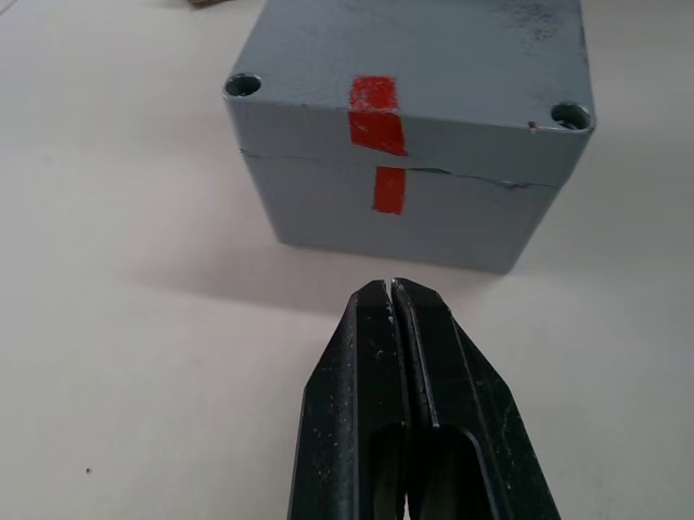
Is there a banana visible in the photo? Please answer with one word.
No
camera to the grey lid at column 435, row 66 distance pls
In centimetres, please.
9.3
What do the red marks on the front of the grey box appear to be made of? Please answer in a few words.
Red adhesive tape.
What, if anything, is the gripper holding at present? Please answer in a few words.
Nothing at all.
Estimate depth: the spot at column 446, row 164. In centimetres, please.
9.5
What's the distance to the spot at column 245, row 248 from the camera position, in centimetres?
13.8
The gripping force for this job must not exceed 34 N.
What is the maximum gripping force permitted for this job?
The maximum permitted gripping force is 34 N.
What depth does the camera see the spot at column 467, row 38 at, in centimetres?
9.8
